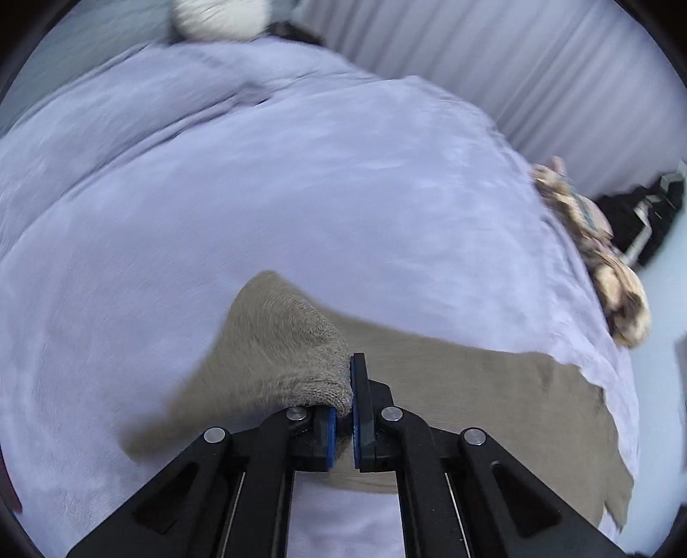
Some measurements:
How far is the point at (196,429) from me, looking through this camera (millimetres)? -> Roughly 114 millimetres from the viewpoint.
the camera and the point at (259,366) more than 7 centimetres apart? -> Yes
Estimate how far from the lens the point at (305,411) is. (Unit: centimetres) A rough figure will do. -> 8 centimetres, roughly.
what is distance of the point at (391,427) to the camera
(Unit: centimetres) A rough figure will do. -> Its depth is about 7 centimetres.
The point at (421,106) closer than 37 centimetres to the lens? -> No
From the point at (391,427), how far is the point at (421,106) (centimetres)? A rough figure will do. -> Close to 87 centimetres.
